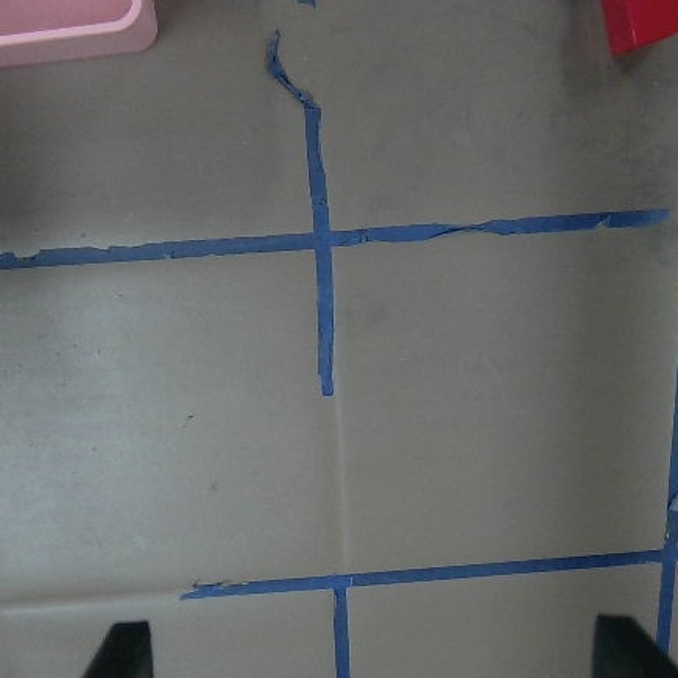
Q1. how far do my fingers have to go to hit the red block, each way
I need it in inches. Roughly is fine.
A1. Right 6 inches, then up 9 inches, then forward 10 inches

